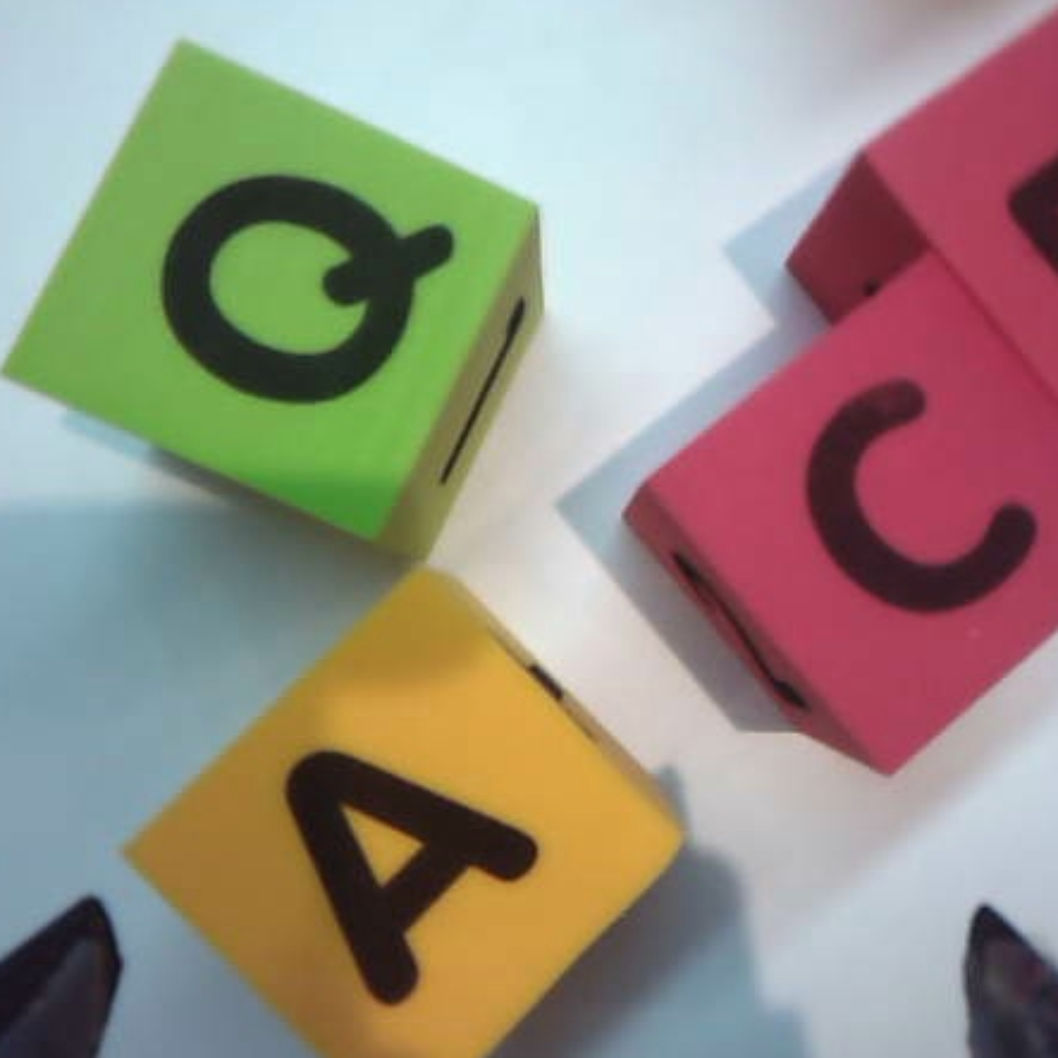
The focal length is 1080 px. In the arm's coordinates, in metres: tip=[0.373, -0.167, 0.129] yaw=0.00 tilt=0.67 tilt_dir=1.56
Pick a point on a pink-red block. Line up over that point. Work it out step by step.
Pink-red block: pixel (889, 524)
Spot straight below the gripper: (561, 865)
Error right in the image: about 0.042 m
Error up in the image: about 0.045 m
Image right, in the arm's axes = (cos(yaw), sin(yaw)) = (cos(0.00), sin(0.00)) = (1.000, 0.000)
Image up, in the arm's axes = (-sin(yaw), cos(yaw)) = (0.000, 1.000)
Move = error right * image right + error up * image up = 0.042 * (1.000, 0.000) + 0.045 * (0.000, 1.000) = (0.042, 0.045) m
Goal = tip + move = (0.373, -0.167) + (0.042, 0.045) = (0.415, -0.122) m
Length of the move = sqrt(0.042^2 + 0.045^2) = 0.062 m
Lined up to begin with (within 0.02 m)? 0.062 >= 0.02, so no
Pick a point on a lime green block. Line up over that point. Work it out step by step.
Lime green block: pixel (290, 297)
Spot straight below the gripper: (561, 865)
Error right in the image: about -0.037 m
Error up in the image: about 0.071 m
Image right, in the arm's axes = (cos(yaw), sin(yaw)) = (cos(0.00), sin(0.00)) = (1.000, 0.000)
Image up, in the arm's axes = (-sin(yaw), cos(yaw)) = (0.000, 1.000)
Move = error right * image right + error up * image up = -0.037 * (1.000, 0.000) + 0.071 * (0.000, 1.000) = (-0.037, 0.071) m
Goal = tip + move = (0.373, -0.167) + (-0.037, 0.071) = (0.336, -0.096) m
Length of the move = sqrt((-0.037)^2 + 0.071^2) = 0.080 m
Lined up to begin with (within 0.02 m)? 0.080 >= 0.02, so no
